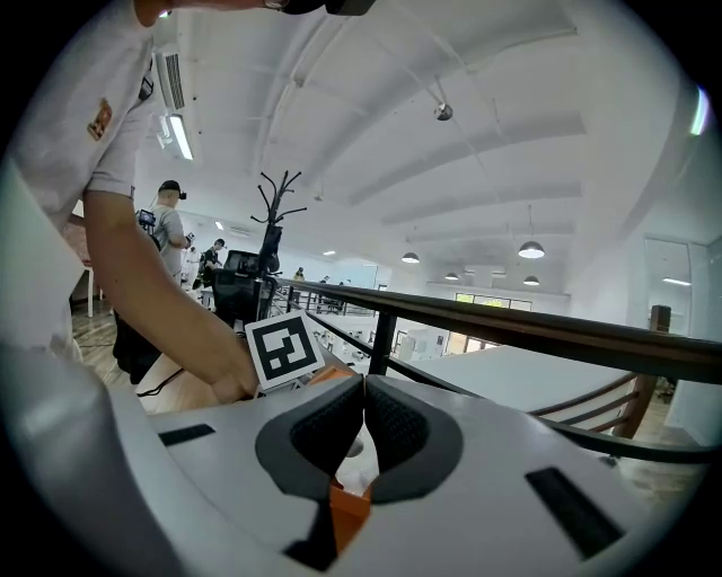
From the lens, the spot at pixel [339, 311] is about 690 cm away.
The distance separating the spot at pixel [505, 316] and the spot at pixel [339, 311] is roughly 677 cm.
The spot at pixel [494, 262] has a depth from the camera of 667 cm.
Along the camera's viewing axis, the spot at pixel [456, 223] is 551 cm out.
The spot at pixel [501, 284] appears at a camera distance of 664 cm.
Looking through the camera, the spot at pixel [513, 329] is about 27 cm away.
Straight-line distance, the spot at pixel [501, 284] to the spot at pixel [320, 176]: 854 cm.
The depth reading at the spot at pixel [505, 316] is 29 cm.
